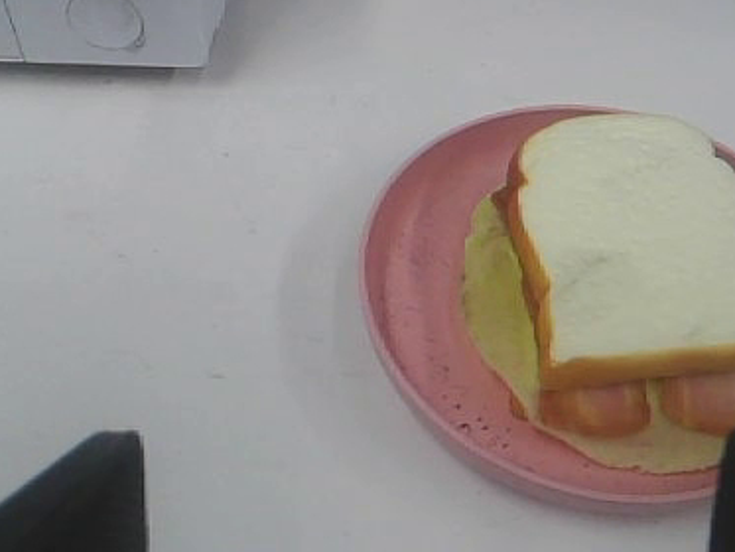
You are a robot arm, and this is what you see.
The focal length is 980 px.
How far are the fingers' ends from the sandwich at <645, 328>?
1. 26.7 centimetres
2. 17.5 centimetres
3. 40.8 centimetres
1
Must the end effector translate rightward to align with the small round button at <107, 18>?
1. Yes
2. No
2
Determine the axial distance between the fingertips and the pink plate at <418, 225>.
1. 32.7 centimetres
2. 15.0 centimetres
1
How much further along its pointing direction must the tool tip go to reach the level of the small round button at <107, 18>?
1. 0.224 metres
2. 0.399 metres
2
